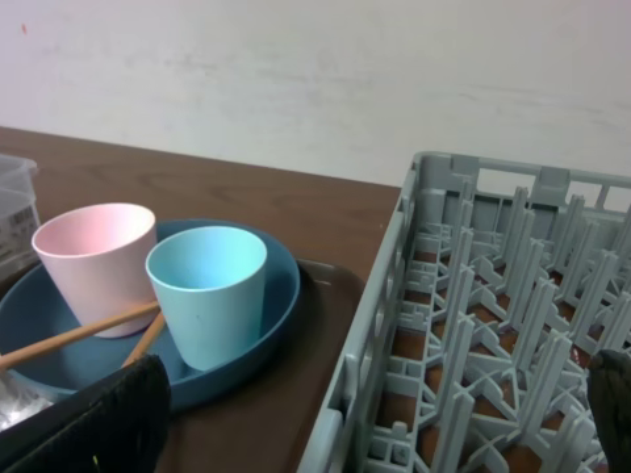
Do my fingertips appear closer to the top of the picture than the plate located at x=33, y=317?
no
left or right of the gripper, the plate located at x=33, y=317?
left
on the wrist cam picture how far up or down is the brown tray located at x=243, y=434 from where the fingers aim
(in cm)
15.5 cm down
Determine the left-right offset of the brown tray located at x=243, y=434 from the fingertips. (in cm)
8.0 cm to the left
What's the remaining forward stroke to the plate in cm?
17.4 cm
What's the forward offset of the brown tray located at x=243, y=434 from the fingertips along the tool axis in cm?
11.9 cm
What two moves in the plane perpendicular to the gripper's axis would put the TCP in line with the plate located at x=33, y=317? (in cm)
23.9 cm to the left; 10.6 cm down
